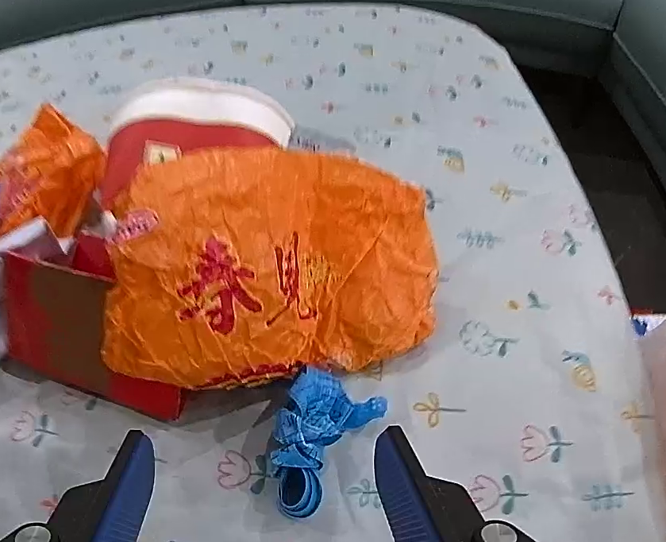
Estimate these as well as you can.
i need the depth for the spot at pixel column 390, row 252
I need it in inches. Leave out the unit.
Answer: 7.7
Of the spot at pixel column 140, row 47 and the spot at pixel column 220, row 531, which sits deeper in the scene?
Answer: spot at pixel column 140, row 47
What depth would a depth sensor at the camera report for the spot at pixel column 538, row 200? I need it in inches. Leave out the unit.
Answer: 10.2
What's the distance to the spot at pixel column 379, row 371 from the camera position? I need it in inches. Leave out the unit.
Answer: 7.8
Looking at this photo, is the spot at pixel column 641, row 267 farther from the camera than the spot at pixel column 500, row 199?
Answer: Yes
